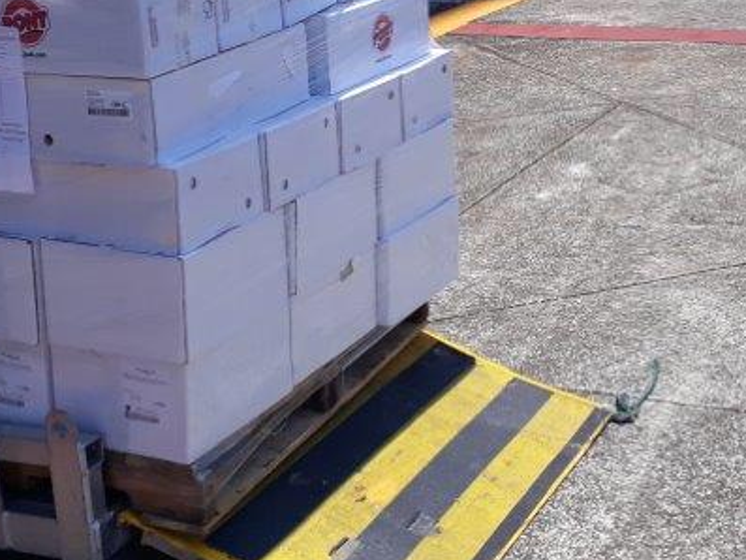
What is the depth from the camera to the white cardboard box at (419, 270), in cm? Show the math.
Opposite edges: (455, 198), (381, 324)
Physical size parallel to the image plane ≈ 37.4 cm
Size in the image = √((455 - 381)² + (324 - 198)²) = 146 px
Focal length ≈ 1450 px
Distance = focal length × physical size / size in the image = 1450 × 37.4 / 146 = 371.4 cm
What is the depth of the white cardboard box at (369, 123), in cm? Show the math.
Opposite edges: (395, 74), (341, 171)
Physical size parallel to the image plane ≈ 26.1 cm
Size in the image = √((395 - 341)² + (171 - 74)²) = 111 px
Distance = focal length × physical size / size in the image = 1450 × 26.1 / 111 = 340.9 cm
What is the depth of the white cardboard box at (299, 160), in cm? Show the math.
Opposite edges: (328, 99), (267, 208)
Physical size parallel to the image plane ≈ 26.9 cm
Size in the image = √((328 - 267)² + (208 - 99)²) = 125 px
Distance = focal length × physical size / size in the image = 1450 × 26.9 / 125 = 312.0 cm
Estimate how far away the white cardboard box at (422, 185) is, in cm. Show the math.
Opposite edges: (451, 121), (379, 236)
Physical size parallel to the image plane ≈ 34.6 cm
Size in the image = √((451 - 379)² + (236 - 121)²) = 136 px
Distance = focal length × physical size / size in the image = 1450 × 34.6 / 136 = 368.9 cm
